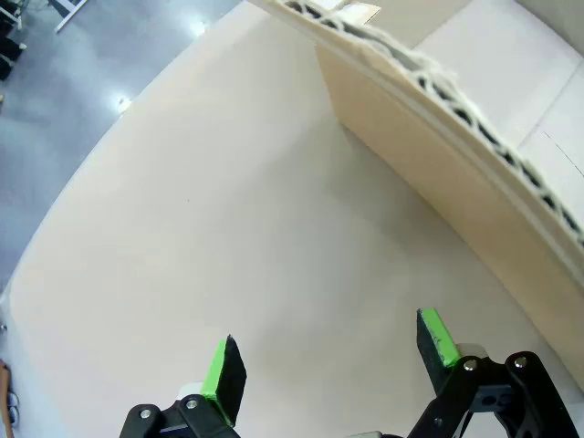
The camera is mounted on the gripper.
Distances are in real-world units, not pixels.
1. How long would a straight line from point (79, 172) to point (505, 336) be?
44.8 centimeters
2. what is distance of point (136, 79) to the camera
147.5 centimeters
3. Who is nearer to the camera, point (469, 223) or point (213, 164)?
Point (469, 223)
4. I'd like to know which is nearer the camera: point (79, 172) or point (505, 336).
Point (505, 336)
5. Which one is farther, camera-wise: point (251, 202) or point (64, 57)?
Point (64, 57)
